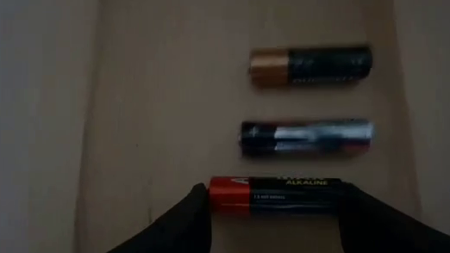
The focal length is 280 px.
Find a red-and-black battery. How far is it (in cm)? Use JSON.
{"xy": [274, 194], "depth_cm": 10.0}
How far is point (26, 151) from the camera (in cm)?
11.5
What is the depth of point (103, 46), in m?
0.123
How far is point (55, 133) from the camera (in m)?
0.116
